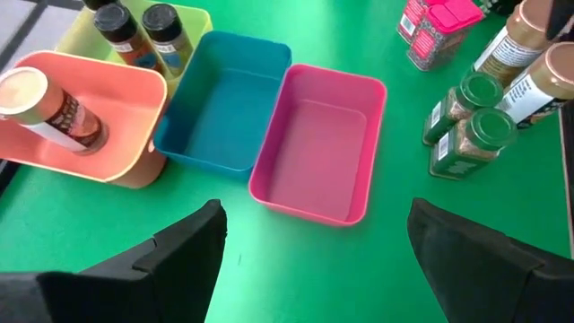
Prompt: Suppose the orange tray located at (120, 90) moved straight down the image without any sideways drift. Would it end up in the right half of the frame?
Response: no

Prompt: Does the orange tray located at (120, 90) appear somewhere other than left of the photo's centre?
Response: no

Prompt: When the dark-lidded jar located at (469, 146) is dragged toward the photo's centre, which side of it trails, right or left?
Response: right

Prompt: A vertical line starts at the photo's centre and slides sideways. To cross the dark-lidded jar before reaching a side edge, which way should it slide, right or left?
Response: right

